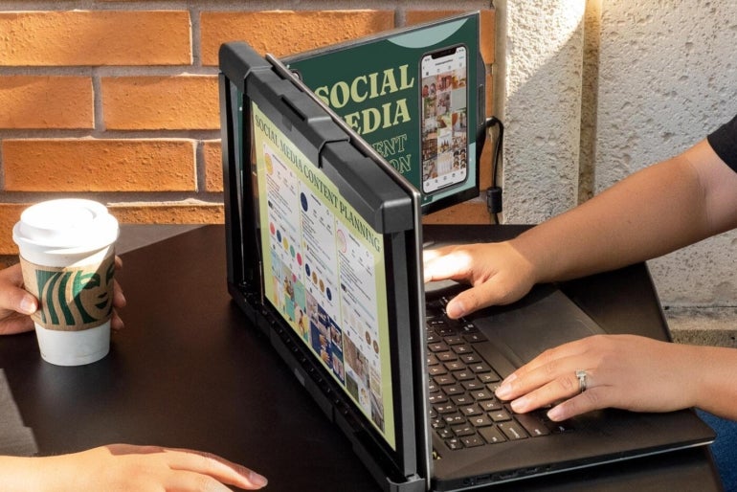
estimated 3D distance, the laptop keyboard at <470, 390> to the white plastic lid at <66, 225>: 0.38 m
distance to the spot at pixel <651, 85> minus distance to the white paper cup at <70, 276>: 0.58 m
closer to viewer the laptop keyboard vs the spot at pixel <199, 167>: the laptop keyboard
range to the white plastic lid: 1.43 m
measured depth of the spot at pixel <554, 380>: 1.40 m
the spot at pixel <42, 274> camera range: 1.45 m
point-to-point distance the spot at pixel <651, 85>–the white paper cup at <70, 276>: 0.88 m
